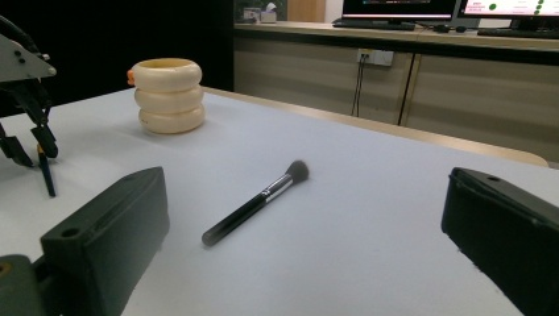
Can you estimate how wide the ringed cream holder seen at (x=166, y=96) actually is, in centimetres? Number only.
9.6

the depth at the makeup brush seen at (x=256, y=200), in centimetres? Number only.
27.9

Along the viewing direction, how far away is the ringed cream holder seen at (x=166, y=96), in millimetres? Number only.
406

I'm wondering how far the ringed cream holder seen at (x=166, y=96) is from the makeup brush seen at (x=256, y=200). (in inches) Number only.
9.0

